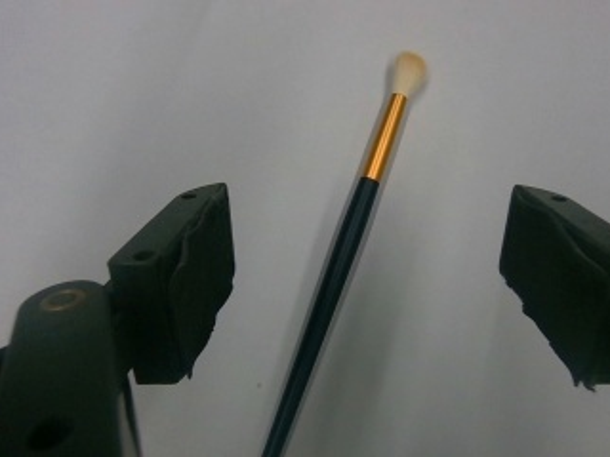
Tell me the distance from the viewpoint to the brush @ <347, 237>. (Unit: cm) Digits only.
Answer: 14.9
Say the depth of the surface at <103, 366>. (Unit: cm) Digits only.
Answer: 6.0
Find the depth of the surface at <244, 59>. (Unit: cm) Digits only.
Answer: 16.5
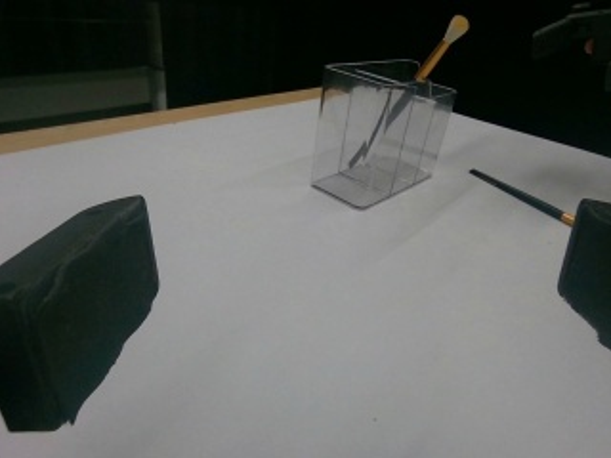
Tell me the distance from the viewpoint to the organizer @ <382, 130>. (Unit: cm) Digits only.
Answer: 30.6
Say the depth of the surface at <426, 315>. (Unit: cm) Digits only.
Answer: 23.9
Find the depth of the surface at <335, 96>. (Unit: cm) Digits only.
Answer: 31.9
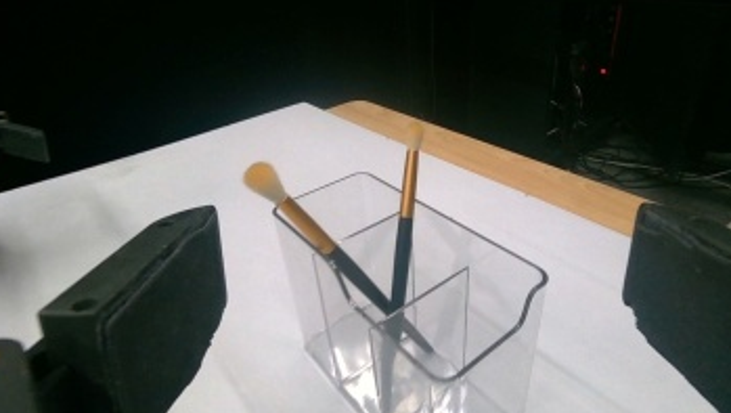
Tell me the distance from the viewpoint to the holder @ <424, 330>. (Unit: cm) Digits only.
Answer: 21.3
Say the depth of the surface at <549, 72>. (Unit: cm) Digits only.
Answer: 149.8
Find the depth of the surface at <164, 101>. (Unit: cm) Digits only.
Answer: 115.1
